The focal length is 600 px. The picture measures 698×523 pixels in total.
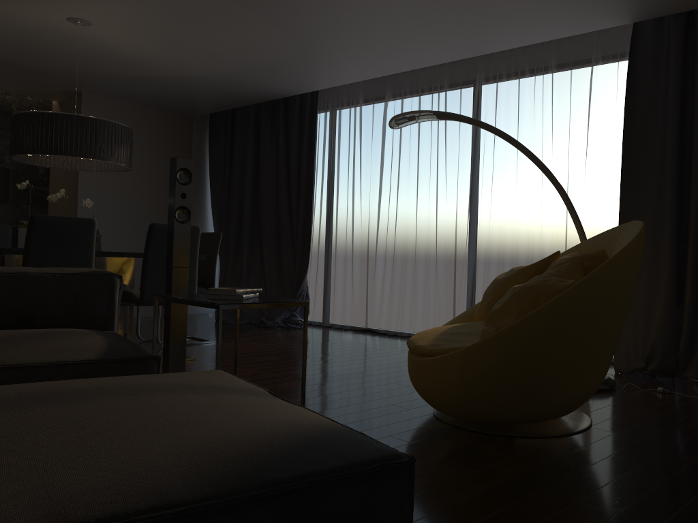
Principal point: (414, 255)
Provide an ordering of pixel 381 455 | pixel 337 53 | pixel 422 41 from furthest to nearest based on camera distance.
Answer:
1. pixel 337 53
2. pixel 422 41
3. pixel 381 455

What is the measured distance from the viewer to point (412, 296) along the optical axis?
6.00 metres

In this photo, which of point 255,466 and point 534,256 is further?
point 534,256

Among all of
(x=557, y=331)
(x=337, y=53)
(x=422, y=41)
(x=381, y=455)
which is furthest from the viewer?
(x=337, y=53)

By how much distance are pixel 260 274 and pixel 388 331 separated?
1.89 m

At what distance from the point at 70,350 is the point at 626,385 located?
3106 millimetres

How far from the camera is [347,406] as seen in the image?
10.1 ft

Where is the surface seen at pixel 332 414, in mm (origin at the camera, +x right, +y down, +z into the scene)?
(-402, 777, 2931)

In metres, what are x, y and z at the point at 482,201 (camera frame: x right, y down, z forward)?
(0.62, -0.49, 5.49)

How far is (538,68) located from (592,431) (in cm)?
345

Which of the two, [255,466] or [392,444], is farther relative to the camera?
[392,444]

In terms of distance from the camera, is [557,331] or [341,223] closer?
[557,331]

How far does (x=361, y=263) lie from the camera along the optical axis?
252 inches

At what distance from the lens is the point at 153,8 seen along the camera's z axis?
4265mm

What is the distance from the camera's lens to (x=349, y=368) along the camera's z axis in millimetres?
4203

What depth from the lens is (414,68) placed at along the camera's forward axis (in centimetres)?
539

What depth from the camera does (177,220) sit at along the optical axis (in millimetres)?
3164

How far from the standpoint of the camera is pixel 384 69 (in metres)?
5.44

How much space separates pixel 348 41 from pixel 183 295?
2.76 m

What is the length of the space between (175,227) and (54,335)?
1.02m

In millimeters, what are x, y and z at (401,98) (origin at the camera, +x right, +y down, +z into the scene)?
(-131, -1591, 6066)

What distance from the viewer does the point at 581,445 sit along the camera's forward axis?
2.56 m

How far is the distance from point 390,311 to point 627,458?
3.85 m
